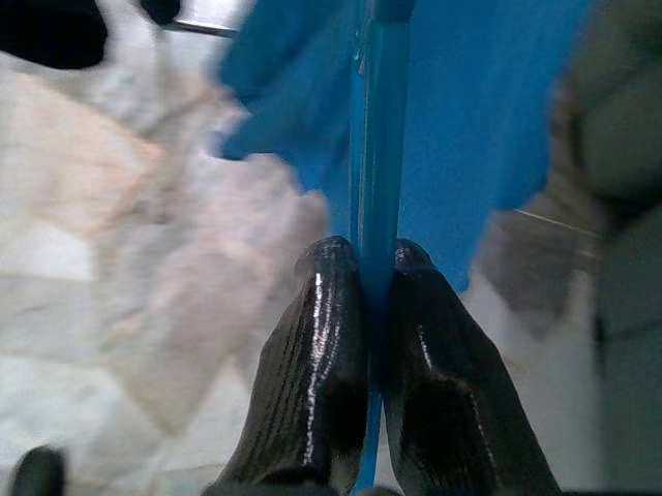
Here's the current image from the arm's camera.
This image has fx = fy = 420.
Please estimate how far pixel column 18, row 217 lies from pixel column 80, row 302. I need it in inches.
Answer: About 8.4 inches apart.
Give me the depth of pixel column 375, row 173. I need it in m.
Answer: Approximately 0.070 metres.
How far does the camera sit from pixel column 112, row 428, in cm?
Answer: It's about 64.5 centimetres away.
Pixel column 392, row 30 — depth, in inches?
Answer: 2.5 inches or so.
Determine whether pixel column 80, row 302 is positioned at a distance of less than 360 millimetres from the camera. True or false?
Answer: False.
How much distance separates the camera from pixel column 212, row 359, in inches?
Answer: Approximately 27.2 inches.
